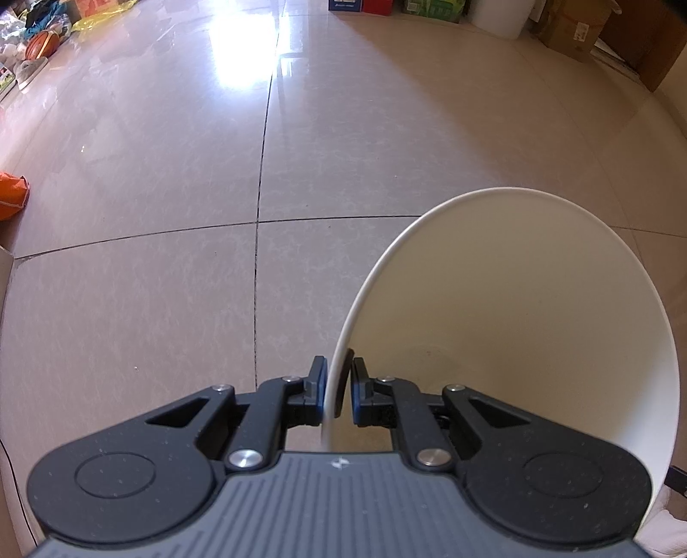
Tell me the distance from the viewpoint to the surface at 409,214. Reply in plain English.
Its depth is about 47.3 centimeters.
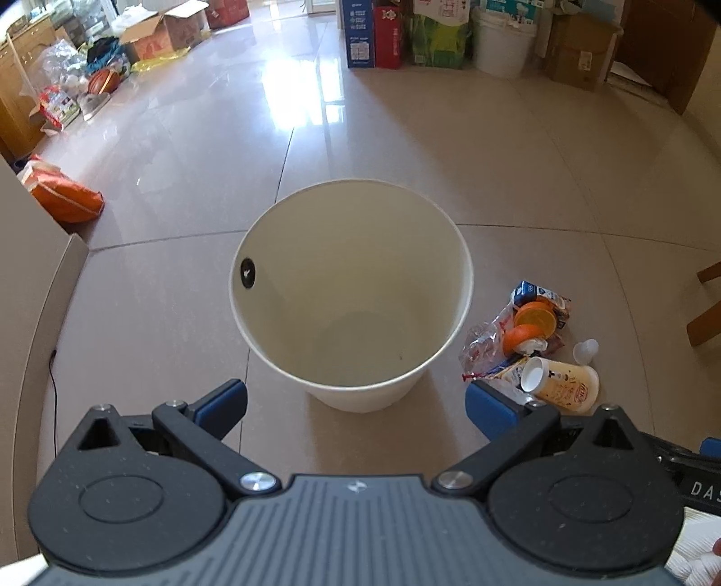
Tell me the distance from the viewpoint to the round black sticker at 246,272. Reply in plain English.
Its depth is about 35.2 centimeters.
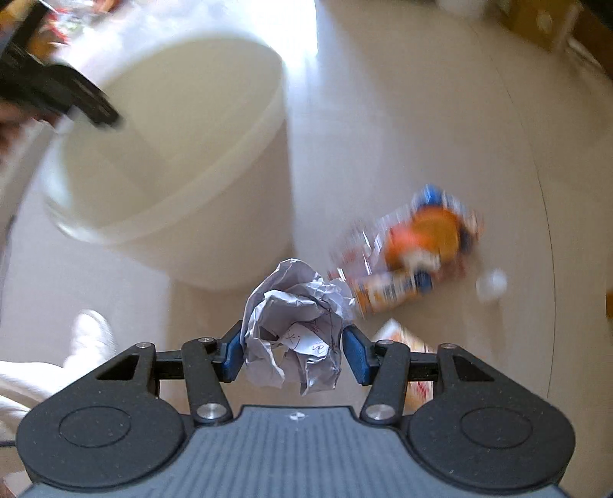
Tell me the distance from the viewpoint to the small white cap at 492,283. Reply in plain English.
Its depth is about 34.6 centimeters.
